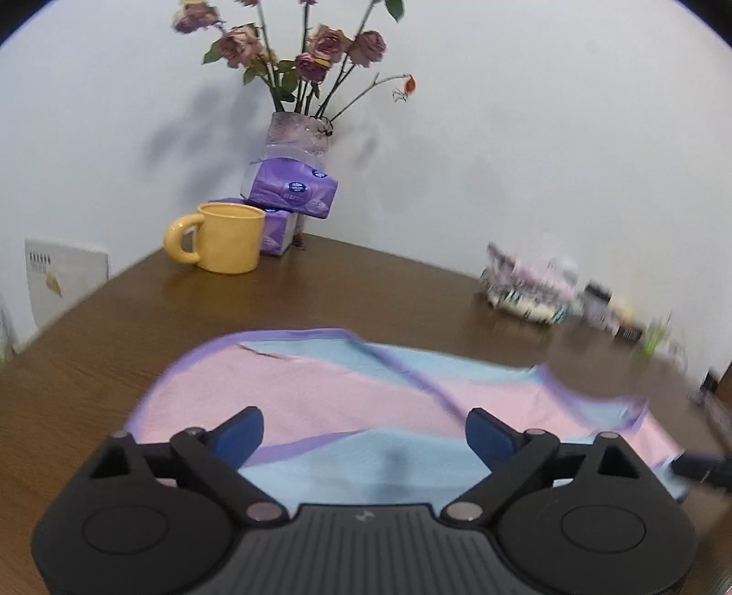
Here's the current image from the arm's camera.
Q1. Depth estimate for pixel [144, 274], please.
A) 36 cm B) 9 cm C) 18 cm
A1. A

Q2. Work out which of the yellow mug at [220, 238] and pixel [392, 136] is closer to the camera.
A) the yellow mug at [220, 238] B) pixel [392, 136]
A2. A

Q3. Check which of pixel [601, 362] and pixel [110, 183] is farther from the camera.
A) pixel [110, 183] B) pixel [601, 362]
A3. A

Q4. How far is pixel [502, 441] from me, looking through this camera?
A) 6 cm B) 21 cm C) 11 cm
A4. C

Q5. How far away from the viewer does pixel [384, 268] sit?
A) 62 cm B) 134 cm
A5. A

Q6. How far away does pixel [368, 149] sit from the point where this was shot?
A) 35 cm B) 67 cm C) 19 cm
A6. B

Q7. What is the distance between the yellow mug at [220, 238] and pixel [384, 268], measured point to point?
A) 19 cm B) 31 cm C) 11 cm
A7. B

